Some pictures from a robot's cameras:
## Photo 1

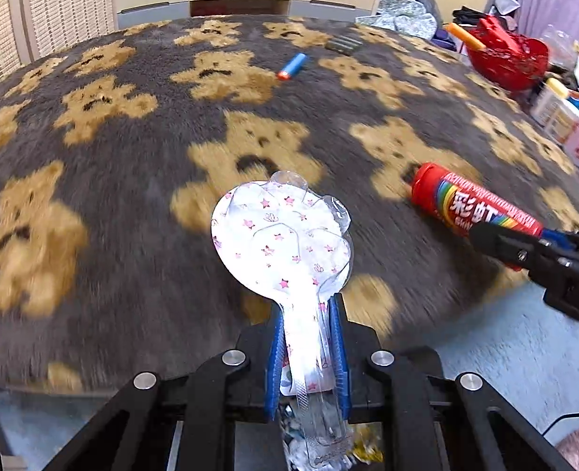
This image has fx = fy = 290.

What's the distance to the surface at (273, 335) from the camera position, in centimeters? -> ~9.1 centimetres.
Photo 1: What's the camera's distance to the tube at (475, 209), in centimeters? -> ~14.6 centimetres.
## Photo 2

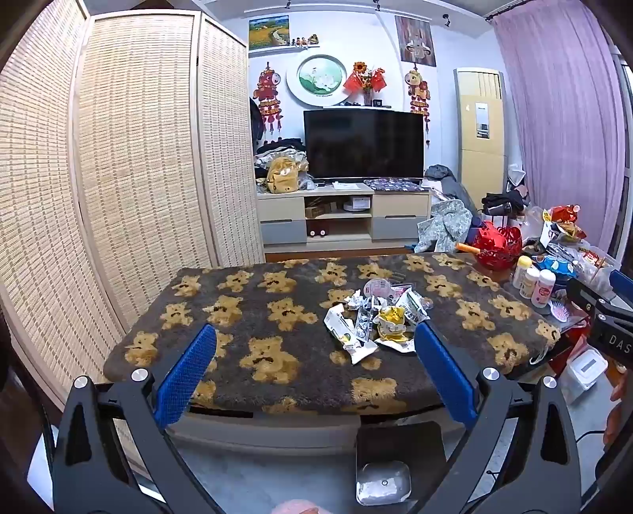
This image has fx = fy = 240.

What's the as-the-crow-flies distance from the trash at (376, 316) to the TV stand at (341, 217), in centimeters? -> ~149.1 centimetres.
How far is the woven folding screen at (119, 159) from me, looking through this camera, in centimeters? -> ~54.1 centimetres.
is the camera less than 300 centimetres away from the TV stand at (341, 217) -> Yes.
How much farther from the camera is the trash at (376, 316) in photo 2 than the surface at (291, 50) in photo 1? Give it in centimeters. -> 19.6 centimetres.
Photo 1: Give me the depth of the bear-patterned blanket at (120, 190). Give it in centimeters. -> ~17.0 centimetres.
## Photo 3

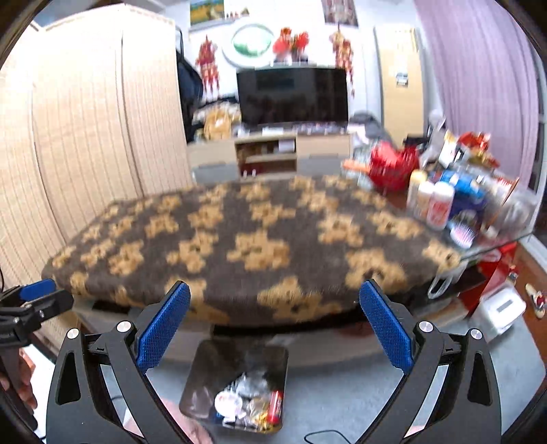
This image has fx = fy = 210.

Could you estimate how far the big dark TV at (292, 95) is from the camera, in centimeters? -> ~175.5 centimetres.
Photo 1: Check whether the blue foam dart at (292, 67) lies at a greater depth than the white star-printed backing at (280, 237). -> Yes.
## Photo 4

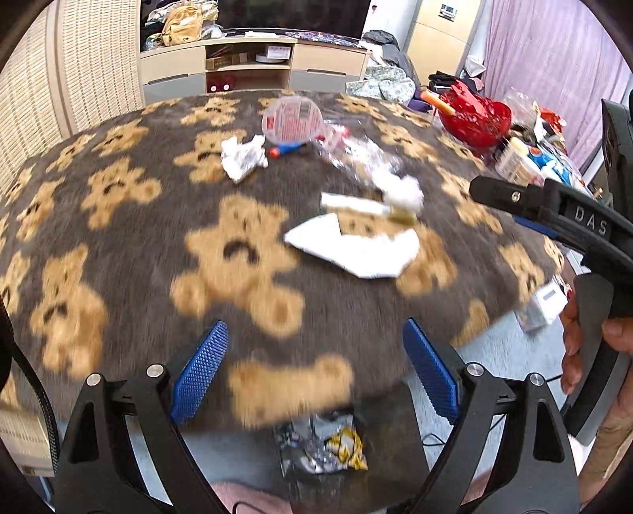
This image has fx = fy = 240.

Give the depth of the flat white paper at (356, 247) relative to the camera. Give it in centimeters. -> ~19.1 centimetres.
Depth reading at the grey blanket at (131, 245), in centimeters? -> ~17.0 centimetres.
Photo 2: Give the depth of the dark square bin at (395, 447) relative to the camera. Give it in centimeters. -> ~37.7 centimetres.
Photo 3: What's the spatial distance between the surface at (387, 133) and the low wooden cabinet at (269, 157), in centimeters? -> ~119.4 centimetres.
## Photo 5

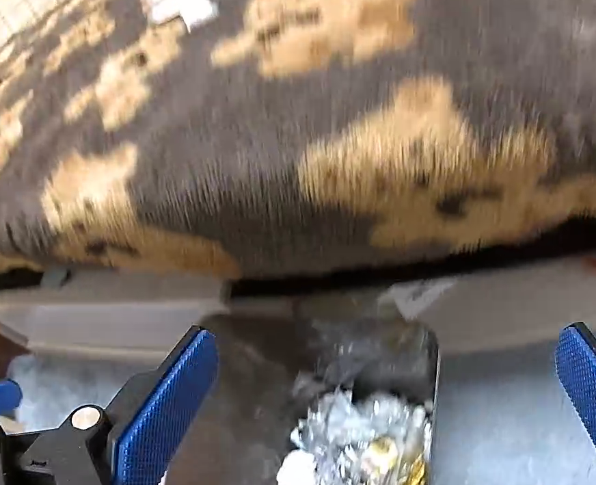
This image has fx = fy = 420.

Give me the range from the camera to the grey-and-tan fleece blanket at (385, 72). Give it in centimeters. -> ~16.8 centimetres.
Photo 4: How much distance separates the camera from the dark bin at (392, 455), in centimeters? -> ~29.8 centimetres.
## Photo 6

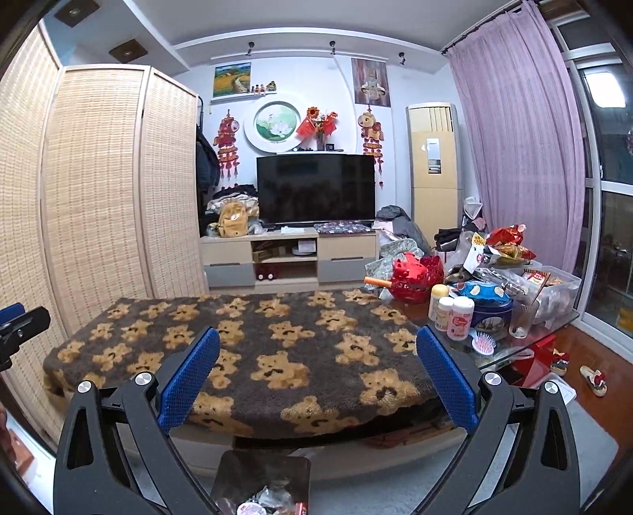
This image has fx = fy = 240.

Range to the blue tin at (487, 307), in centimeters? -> ~52.3 centimetres.
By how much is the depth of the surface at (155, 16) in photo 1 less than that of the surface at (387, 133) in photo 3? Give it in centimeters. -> 68.2 centimetres.
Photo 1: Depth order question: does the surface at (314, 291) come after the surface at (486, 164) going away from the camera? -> No.
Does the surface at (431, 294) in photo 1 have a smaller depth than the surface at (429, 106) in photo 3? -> Yes.
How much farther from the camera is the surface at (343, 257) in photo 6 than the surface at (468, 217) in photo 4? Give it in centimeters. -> 162.5 centimetres.
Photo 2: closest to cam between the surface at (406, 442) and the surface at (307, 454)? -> The surface at (406, 442).
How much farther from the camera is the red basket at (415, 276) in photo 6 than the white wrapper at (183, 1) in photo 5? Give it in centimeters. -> 45.2 centimetres.
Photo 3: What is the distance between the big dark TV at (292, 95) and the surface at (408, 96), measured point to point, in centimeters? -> ~113.7 centimetres.
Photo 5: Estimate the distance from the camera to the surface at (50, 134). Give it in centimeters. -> ~26.4 centimetres.
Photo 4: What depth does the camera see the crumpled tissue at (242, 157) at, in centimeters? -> ~21.6 centimetres.
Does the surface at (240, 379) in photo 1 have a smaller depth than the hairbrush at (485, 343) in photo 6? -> Yes.
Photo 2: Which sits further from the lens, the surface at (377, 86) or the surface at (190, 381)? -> The surface at (377, 86).
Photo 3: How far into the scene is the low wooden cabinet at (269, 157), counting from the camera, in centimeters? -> ~176.9 centimetres.
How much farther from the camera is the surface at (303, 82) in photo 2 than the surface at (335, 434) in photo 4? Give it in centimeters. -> 147.2 centimetres.
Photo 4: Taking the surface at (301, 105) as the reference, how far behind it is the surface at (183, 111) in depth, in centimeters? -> ~10.4 centimetres.
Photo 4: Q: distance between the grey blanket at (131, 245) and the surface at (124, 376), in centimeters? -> ~11.2 centimetres.
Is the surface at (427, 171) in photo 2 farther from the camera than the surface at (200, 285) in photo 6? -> Yes.
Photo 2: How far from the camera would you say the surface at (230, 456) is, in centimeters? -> ~52.0 centimetres.
